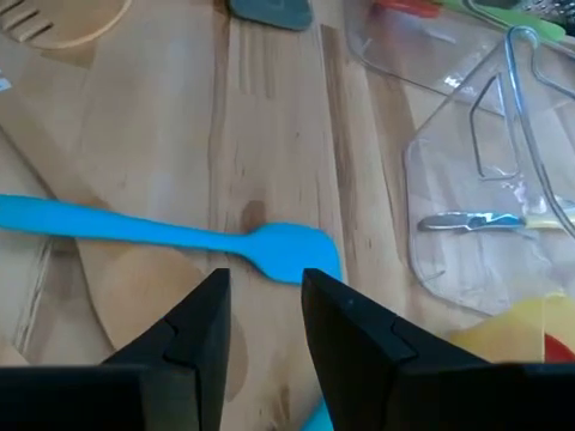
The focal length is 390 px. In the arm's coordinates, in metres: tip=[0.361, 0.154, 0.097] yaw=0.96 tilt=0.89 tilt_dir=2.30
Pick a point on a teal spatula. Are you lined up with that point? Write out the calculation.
Teal spatula: at (156, 230)
Going straight down, the gripper lands at: (197, 346)
Error right in the image ≈ -0.028 m
Error up in the image ≈ 0.056 m
Image right, in the arm's axes = (cos(yaw), sin(yaw)) = (cos(0.96), sin(0.96)) = (0.574, 0.819)
Image up, in the arm's axes = (-sin(yaw), cos(yaw)) = (-0.819, 0.574)
Move = error right × image right + error up × image up = -0.028 × (0.574, 0.819) + 0.056 × (-0.819, 0.574) = (-0.062, 0.009) m
Target = tip + move = (0.361, 0.154) + (-0.062, 0.009) = (0.299, 0.163) m
Length of the move = √((-0.062)² + 0.009²) = 0.063 m
Lined up (within 0.02 m)? 0.063 ≥ 0.02, so no
